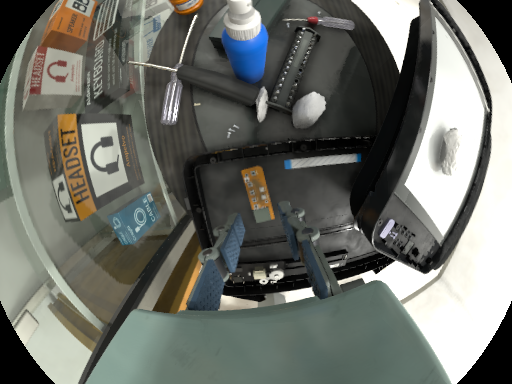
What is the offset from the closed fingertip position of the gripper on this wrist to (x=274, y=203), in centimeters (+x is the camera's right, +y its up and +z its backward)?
(2.4, 1.6, -9.2)

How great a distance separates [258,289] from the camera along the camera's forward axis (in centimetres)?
30.1

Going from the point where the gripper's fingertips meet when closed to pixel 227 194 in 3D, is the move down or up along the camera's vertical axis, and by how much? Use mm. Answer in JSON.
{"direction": "up", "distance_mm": 30}

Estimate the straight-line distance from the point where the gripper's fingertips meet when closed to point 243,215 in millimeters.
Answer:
102

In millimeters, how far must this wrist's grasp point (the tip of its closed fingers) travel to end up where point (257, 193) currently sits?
88

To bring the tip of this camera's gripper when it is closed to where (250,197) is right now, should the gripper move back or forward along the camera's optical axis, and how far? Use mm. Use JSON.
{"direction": "forward", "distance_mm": 85}

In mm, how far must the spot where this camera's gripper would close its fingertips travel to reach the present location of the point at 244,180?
94

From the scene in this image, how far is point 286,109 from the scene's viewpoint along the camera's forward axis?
0.647 ft

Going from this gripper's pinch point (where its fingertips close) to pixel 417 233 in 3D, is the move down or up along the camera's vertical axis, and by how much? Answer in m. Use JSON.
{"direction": "down", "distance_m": 0.020}

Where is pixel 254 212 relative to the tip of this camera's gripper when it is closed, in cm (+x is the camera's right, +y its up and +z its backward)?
(-0.7, 0.2, -9.1)

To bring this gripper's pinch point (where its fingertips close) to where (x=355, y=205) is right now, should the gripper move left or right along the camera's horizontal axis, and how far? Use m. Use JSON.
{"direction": "right", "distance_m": 0.109}

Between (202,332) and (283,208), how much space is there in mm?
134

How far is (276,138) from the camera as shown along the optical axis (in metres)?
0.230

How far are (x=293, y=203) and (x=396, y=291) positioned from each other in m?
2.053

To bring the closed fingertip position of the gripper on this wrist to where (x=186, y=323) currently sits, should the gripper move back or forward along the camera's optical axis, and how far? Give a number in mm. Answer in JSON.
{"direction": "back", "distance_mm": 130}

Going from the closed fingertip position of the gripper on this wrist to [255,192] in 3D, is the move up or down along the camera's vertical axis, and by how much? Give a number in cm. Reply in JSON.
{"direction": "up", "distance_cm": 3.3}

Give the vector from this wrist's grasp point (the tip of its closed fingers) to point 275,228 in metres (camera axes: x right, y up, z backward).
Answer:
(0.028, -0.027, -0.107)

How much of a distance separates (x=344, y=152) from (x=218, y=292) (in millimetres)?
247

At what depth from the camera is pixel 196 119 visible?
8.67 inches

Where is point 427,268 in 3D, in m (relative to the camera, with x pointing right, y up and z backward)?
(0.296, -0.132, -0.157)
